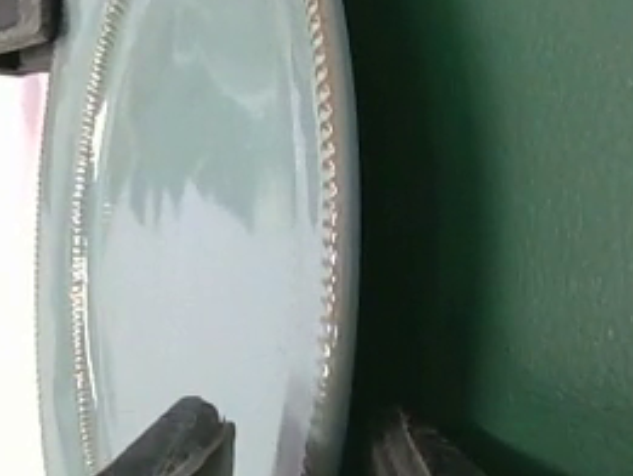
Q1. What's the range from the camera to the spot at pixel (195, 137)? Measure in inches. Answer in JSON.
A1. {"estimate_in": 8.4}

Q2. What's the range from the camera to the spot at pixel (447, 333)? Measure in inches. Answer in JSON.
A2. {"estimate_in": 5.5}

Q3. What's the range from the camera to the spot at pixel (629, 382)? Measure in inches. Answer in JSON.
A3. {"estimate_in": 4.1}

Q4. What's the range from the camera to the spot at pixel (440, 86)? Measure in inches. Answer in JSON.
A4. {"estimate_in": 5.6}

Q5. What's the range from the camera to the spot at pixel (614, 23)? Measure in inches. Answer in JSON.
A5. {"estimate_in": 4.3}

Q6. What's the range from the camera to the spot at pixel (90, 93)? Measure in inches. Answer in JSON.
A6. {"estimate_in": 10.9}

